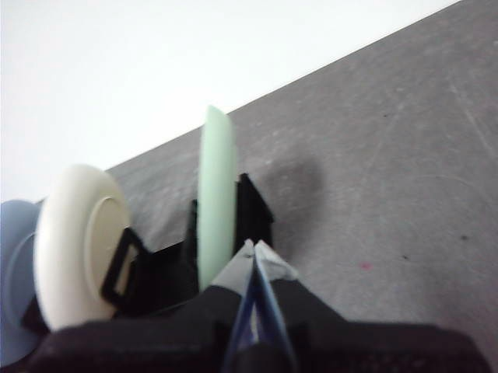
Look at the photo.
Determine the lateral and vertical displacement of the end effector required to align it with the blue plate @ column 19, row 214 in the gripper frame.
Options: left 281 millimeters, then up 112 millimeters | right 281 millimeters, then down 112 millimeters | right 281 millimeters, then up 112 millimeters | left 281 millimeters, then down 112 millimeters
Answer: left 281 millimeters, then down 112 millimeters
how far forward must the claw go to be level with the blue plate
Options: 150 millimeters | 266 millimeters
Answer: 266 millimeters
